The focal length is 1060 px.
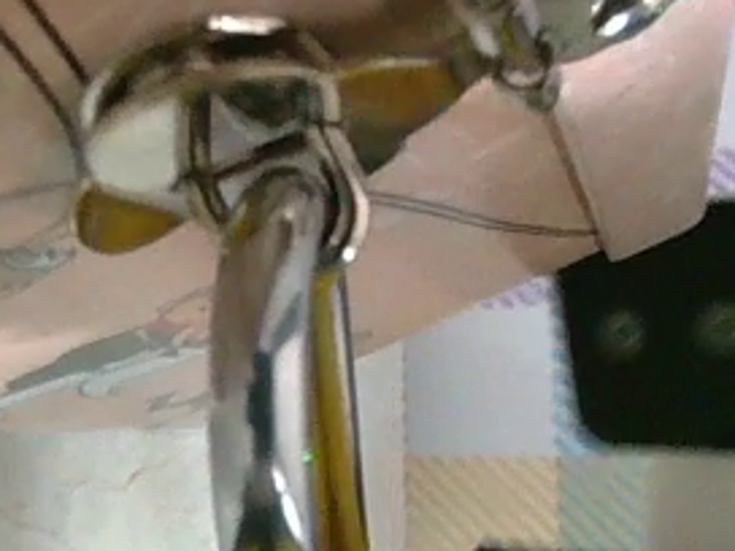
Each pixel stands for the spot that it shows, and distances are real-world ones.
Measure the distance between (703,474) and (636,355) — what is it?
0.023 metres

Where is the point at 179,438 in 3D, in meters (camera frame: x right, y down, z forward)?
(-0.055, 0.048, 0.309)

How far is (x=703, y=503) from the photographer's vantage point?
180 mm

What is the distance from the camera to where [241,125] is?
6.3cm

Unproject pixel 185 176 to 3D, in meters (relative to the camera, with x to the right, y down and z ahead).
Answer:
(-0.011, -0.006, 0.066)

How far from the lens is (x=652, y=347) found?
0.579 feet

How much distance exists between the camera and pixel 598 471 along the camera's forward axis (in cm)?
61.0

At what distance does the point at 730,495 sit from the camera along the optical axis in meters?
0.177

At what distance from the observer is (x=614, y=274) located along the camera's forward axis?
17.9 cm

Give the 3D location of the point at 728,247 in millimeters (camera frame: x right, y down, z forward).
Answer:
(57, -5, 168)

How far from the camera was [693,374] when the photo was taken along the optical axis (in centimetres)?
17.3

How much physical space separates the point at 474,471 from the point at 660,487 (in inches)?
17.76

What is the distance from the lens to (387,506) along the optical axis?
0.540 metres

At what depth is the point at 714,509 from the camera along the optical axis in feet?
0.588

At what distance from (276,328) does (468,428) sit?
589 mm
